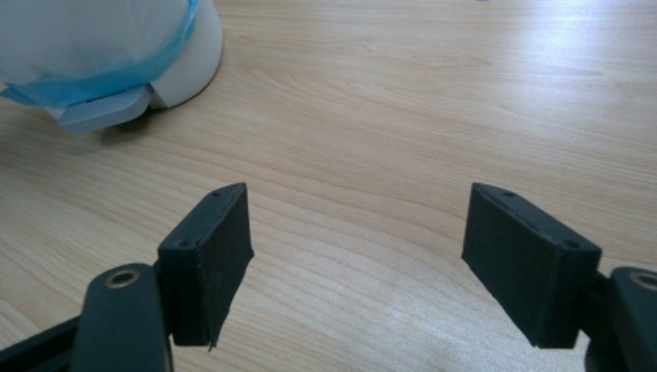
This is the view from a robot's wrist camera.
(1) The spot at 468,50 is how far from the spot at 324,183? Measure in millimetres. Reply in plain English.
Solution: The distance from the spot at 324,183 to the spot at 468,50 is 176 millimetres.
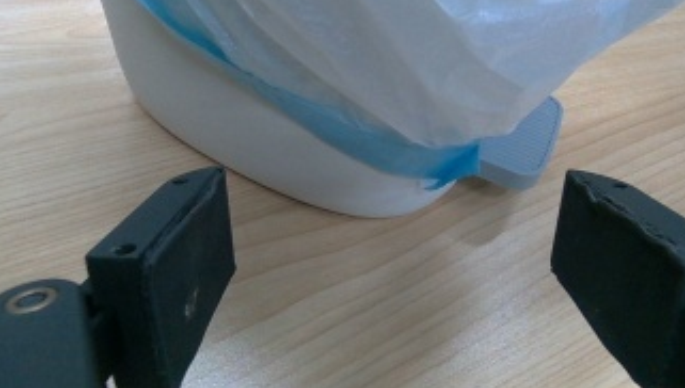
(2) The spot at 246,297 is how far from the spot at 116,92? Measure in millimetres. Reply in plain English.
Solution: The distance from the spot at 116,92 to the spot at 246,297 is 129 millimetres.
